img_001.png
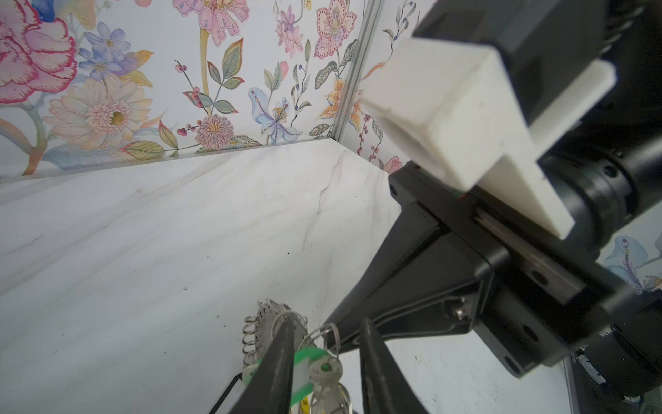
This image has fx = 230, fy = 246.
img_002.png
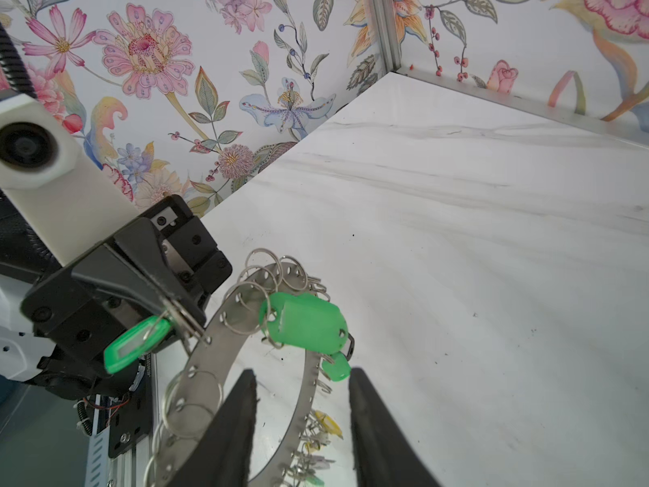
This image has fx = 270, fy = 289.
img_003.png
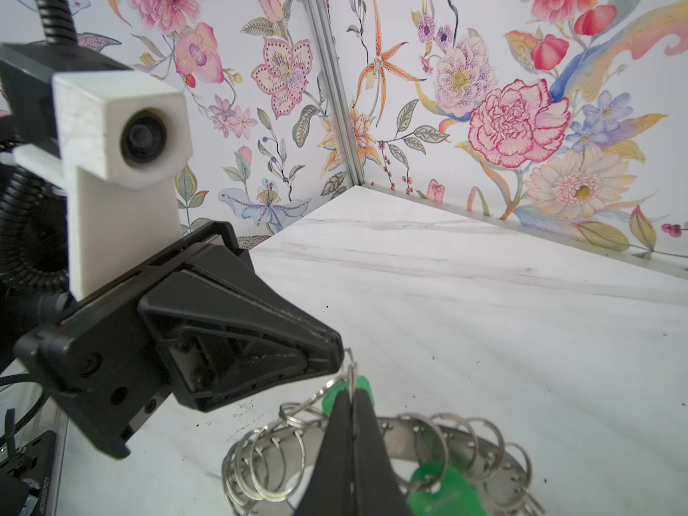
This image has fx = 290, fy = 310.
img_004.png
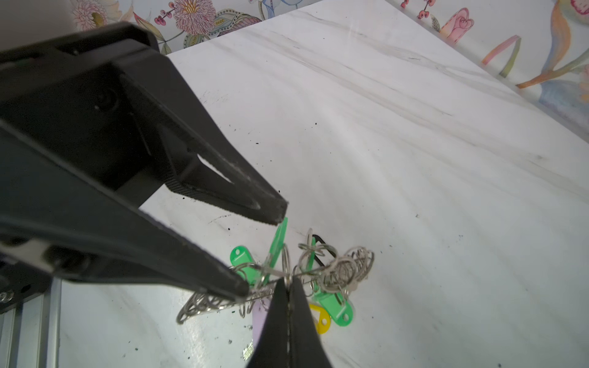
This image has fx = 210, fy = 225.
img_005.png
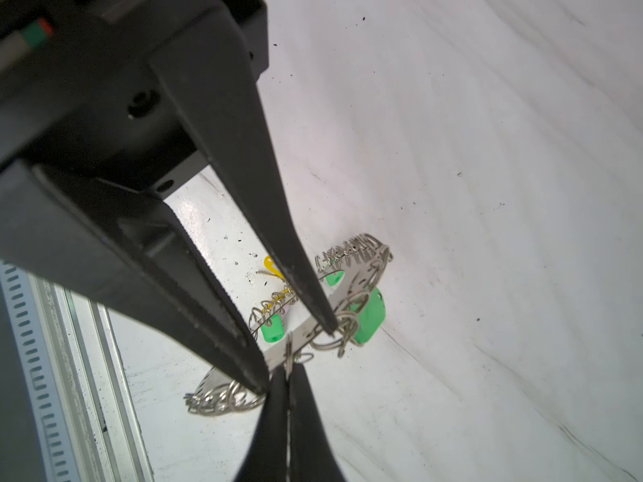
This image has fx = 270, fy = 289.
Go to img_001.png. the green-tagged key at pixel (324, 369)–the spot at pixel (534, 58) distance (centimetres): 12.5
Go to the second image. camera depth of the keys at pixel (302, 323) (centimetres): 12.4
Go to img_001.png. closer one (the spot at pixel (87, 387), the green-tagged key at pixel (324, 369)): green-tagged key at pixel (324, 369)
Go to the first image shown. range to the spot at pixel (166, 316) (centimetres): 24.8
